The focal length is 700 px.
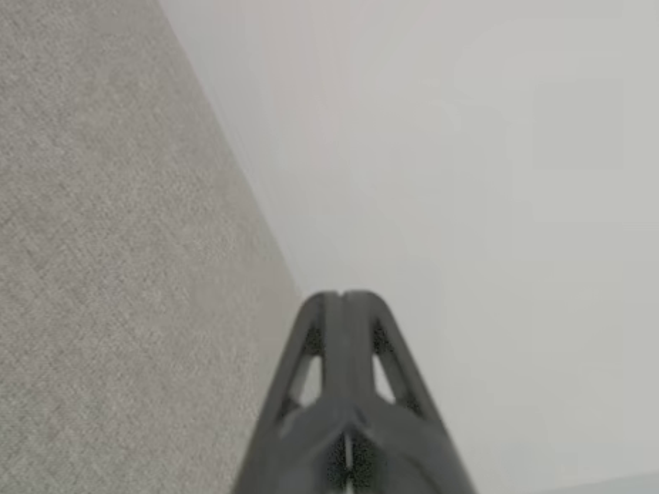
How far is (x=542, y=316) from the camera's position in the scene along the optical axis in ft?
2.423

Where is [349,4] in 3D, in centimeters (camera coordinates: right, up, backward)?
(1.7, 20.2, -56.9)

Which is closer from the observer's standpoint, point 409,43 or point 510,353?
point 409,43

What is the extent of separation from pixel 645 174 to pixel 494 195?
135mm

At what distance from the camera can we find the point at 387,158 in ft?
2.135

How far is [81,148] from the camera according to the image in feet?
0.879

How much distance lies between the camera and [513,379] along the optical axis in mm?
799

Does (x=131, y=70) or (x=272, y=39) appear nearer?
(x=131, y=70)

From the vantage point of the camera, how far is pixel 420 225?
0.693 meters

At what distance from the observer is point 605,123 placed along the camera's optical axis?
59.4cm

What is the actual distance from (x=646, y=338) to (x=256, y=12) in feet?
1.694

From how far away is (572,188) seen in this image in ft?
2.098

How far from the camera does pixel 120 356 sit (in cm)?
25.3

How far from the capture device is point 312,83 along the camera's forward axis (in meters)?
0.615

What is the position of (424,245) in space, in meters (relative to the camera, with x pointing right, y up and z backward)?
(0.097, 0.004, -0.705)

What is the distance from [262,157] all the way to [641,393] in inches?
19.59

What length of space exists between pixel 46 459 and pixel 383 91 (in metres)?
0.466

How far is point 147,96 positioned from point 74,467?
174 millimetres

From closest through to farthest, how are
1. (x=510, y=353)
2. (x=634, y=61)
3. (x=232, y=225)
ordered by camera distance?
(x=232, y=225), (x=634, y=61), (x=510, y=353)

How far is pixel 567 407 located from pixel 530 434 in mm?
63

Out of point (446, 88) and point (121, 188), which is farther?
point (446, 88)

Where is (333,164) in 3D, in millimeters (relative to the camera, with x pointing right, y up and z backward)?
(5, 80, -662)

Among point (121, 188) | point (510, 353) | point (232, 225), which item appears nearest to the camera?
point (121, 188)
